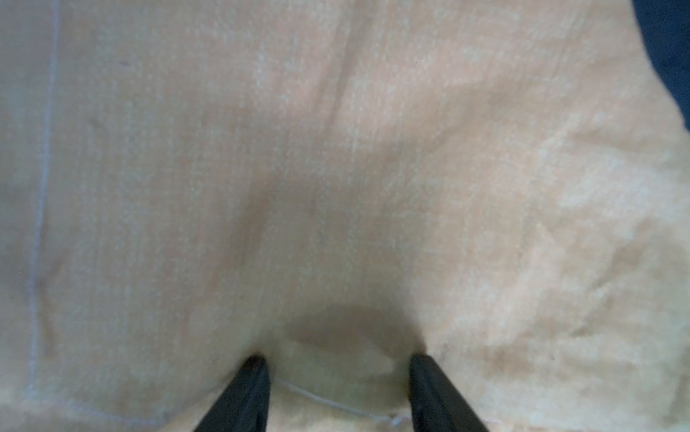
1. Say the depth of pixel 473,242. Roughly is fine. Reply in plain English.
Pixel 473,242 appears at a camera distance of 9 centimeters.
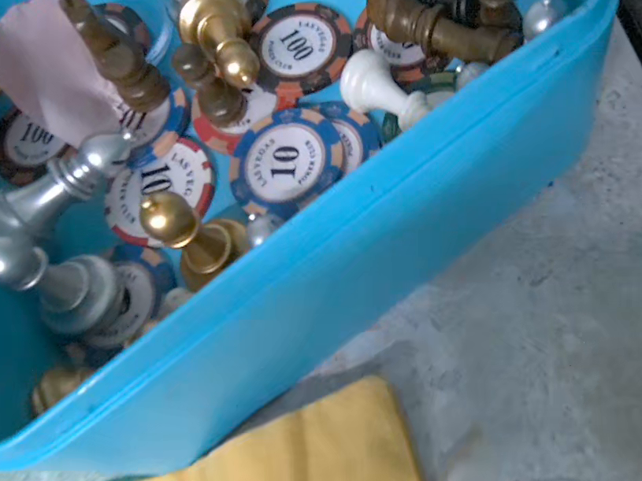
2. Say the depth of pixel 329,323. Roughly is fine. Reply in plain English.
Pixel 329,323 appears at a camera distance of 14 centimeters.
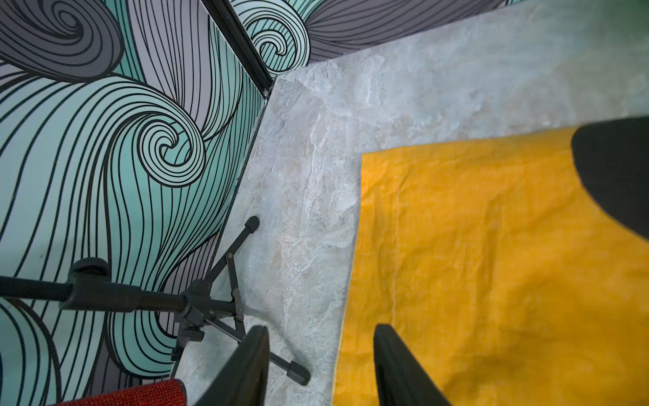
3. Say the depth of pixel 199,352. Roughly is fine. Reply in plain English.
Pixel 199,352 appears at a camera distance of 27 centimeters.
